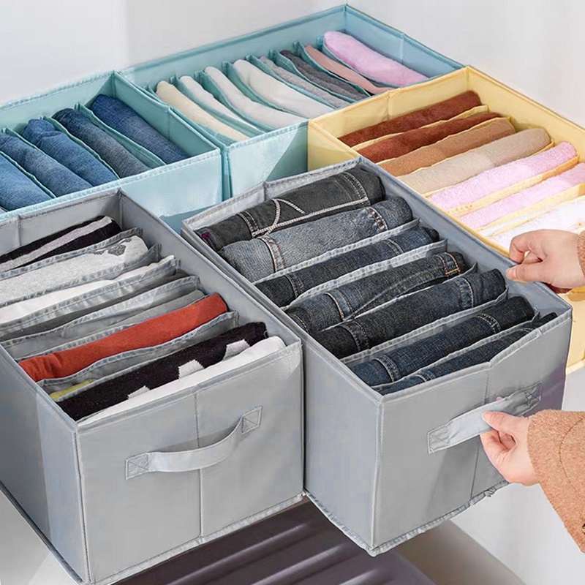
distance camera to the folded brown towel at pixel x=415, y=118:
227 centimetres
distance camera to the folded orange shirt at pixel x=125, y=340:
181 centimetres
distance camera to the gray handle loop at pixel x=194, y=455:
170 centimetres
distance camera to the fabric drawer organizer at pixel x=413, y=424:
174 centimetres
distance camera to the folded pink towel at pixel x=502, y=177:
213 centimetres
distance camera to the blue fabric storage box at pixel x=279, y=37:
246 centimetres
